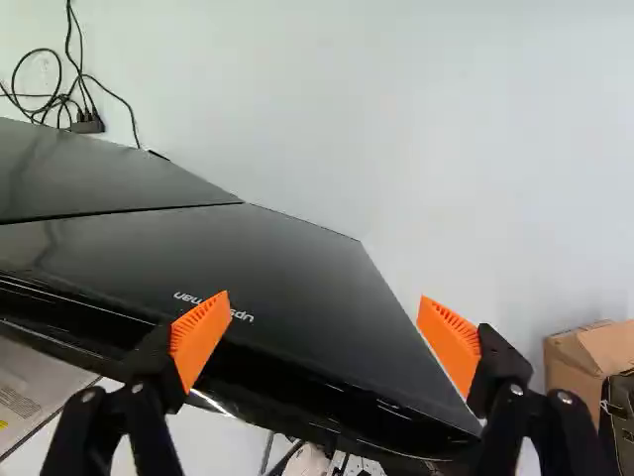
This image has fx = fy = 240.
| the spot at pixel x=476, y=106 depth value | 34 in |
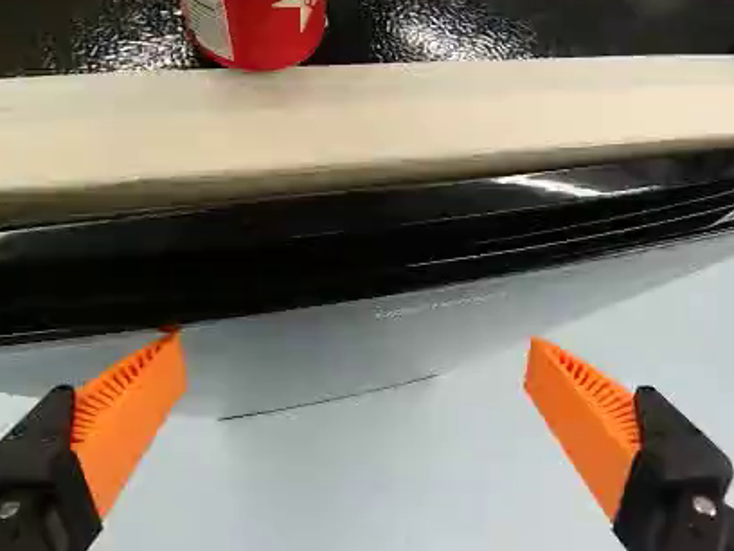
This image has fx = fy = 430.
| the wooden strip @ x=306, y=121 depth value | 7 in |
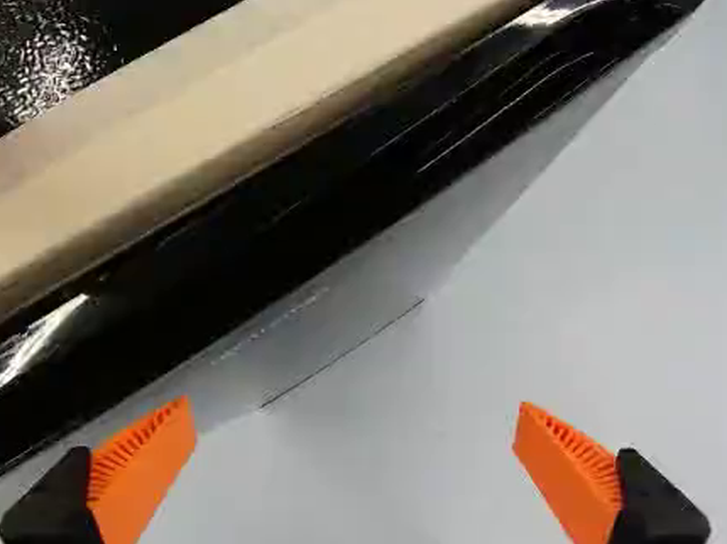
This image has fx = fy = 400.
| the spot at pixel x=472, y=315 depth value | 38 in |
